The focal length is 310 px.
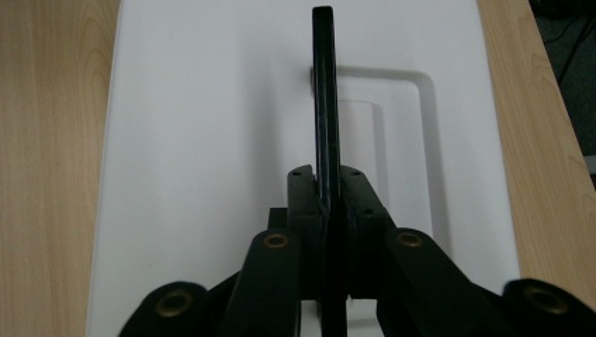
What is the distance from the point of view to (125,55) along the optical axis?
126 millimetres

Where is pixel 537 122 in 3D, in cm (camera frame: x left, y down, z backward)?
(-26.0, -5.0, -32.7)

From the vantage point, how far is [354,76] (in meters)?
0.137

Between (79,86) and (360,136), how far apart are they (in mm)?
258

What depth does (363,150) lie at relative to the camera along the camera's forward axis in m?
0.124

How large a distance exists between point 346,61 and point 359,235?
8.5 centimetres

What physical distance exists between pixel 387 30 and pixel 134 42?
0.114 meters

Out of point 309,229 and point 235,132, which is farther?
point 235,132

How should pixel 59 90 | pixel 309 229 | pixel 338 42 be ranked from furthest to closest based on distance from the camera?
pixel 59 90, pixel 338 42, pixel 309 229

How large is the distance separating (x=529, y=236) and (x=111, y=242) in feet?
1.167

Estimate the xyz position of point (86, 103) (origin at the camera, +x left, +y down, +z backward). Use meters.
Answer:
(0.179, -0.056, -0.258)

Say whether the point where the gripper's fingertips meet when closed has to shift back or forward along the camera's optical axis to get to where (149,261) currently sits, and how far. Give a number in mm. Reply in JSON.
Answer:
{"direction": "back", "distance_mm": 18}

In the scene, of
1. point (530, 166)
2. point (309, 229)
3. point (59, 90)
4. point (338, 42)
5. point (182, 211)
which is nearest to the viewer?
point (309, 229)

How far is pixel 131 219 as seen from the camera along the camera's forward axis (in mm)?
116

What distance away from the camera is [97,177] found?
0.249 meters

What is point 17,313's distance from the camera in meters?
0.223

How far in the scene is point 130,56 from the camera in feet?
0.413

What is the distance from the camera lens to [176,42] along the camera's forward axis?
0.125m

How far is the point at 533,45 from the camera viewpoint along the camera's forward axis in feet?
1.134

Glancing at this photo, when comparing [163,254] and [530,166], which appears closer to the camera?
[163,254]

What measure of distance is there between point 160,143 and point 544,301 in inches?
4.41

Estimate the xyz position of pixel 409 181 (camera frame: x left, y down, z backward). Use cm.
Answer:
(-4.8, 0.5, -12.9)

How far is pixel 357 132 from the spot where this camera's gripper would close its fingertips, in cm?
3.1

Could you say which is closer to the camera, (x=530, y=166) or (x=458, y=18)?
(x=458, y=18)

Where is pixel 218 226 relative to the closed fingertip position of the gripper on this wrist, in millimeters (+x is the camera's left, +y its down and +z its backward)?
(35, 11, 12)

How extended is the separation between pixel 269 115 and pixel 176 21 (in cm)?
6.2

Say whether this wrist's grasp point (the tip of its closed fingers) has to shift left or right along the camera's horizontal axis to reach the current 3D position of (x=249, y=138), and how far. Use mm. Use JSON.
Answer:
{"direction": "left", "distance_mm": 26}
